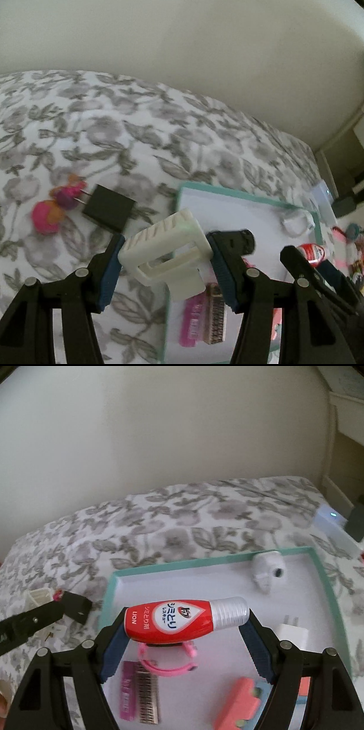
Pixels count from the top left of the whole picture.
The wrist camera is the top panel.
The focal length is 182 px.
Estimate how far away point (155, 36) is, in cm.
29.3
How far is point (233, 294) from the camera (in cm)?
6.7
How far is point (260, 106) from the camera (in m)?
0.40
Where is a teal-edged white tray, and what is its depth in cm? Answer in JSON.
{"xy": [225, 191], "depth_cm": 23.5}
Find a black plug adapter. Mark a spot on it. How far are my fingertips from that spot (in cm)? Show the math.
Where the fingertips would meet: pixel (164, 239), depth ~ 13.1 cm
Black plug adapter: pixel (108, 207), depth ~ 18.4 cm
Forward = object depth - fingertip depth = 18.4 - 13.1 = 5.3 cm
Right of the fingertips ~ -5.9 cm
Down from the fingertips ~ -1.8 cm
Total distance = sqrt(forward**2 + right**2 + down**2) = sqrt(5.3**2 + (-5.9)**2 + (-1.8)**2) = 8.1 cm
